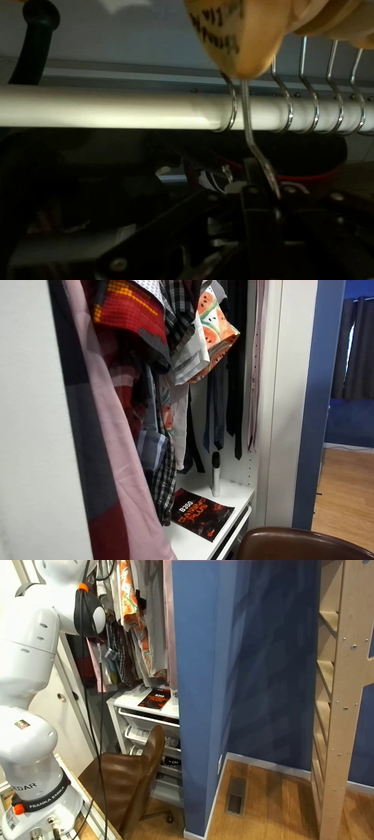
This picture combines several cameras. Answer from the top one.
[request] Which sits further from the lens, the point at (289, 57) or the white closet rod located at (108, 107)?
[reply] point at (289, 57)
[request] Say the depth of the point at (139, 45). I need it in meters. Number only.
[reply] 0.438
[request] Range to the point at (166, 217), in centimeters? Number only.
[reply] 10.5
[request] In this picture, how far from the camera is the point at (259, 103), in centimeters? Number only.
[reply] 19.5
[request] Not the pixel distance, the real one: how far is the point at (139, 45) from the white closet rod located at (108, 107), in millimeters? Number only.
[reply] 280
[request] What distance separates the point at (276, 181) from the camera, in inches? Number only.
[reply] 5.1
